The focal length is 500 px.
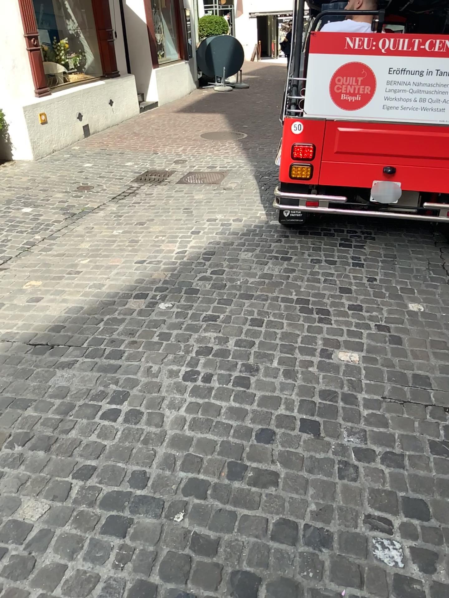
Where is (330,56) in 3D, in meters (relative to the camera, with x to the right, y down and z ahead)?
(0.66, -1.48, 3.11)

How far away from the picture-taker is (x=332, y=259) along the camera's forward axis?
3488 mm

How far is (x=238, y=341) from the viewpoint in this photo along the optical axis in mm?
2584

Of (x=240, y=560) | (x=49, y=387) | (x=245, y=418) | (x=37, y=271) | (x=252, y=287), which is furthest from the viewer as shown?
(x=37, y=271)

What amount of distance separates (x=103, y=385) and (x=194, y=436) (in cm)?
55

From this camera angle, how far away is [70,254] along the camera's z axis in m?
3.77

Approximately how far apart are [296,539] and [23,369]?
1551 mm

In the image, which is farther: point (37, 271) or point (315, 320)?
point (37, 271)

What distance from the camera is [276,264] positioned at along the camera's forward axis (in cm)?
341

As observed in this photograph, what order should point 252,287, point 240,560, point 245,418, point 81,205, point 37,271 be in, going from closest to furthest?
1. point 240,560
2. point 245,418
3. point 252,287
4. point 37,271
5. point 81,205

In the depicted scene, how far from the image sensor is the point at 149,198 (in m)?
4.87

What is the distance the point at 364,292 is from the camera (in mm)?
3068

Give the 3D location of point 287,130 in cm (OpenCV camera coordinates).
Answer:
(44, -111, 340)

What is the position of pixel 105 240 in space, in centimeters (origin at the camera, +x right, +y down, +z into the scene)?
(-94, -41, 397)

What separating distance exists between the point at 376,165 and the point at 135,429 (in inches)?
93.8

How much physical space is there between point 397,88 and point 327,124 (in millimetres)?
466

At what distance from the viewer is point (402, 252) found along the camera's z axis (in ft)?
11.8

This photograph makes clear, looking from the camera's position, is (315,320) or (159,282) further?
(159,282)

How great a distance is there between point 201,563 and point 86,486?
512mm

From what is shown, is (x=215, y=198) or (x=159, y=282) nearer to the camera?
(x=159, y=282)

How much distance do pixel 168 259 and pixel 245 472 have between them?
1.99 metres

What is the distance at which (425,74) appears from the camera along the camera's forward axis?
120 inches

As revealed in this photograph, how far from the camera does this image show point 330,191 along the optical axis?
3.49 meters
